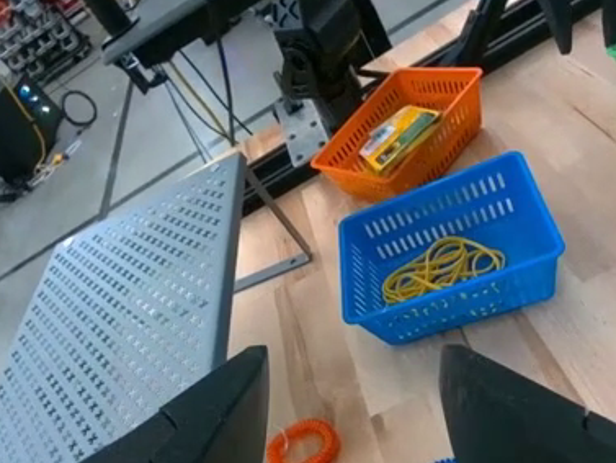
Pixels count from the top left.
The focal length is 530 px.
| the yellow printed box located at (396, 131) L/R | right |
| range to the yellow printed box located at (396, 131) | 508 millimeters |
